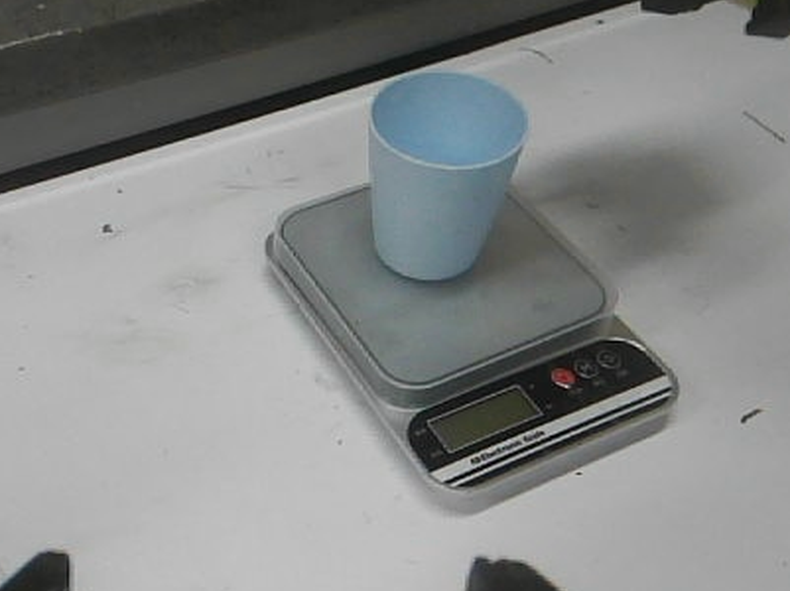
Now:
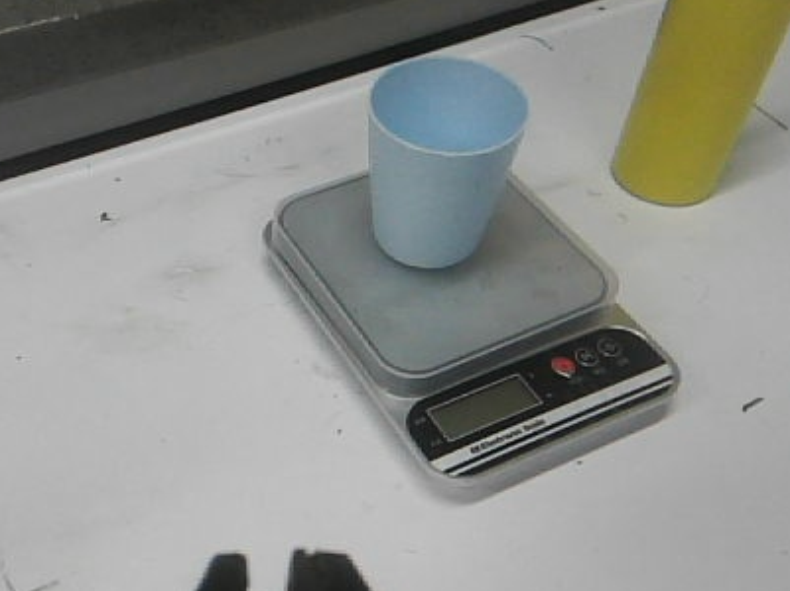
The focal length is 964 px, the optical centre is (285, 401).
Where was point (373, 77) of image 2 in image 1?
[373, 90]
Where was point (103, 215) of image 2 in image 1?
[105, 227]
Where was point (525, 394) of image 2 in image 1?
[524, 406]
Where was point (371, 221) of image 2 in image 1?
[371, 233]
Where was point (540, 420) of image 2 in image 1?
[540, 431]
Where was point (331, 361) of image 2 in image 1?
[332, 372]
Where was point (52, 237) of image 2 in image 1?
[54, 248]
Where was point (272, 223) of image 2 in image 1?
[273, 235]
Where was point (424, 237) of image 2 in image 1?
[424, 249]
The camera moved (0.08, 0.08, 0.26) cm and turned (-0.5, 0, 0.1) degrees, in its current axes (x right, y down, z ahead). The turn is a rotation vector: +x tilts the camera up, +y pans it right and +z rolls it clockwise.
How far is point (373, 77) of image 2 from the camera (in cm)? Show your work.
Same point in image 1: (373, 90)
Lens distortion: small
Corrected for the turn = (373, 90) rotated by (0.5, 0, -0.1) degrees = (373, 81)
Parallax in y = 81 − 77 = 4 px, too small to triangulate
Depth ≈ 67.3 cm
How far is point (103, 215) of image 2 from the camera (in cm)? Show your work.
Same point in image 1: (105, 227)
Lens distortion: small
Corrected for the turn = (105, 227) rotated by (0.5, 0, -0.1) degrees = (104, 219)
Parallax in y = 219 − 215 = 4 px, too small to triangulate
Depth ≈ 57.9 cm
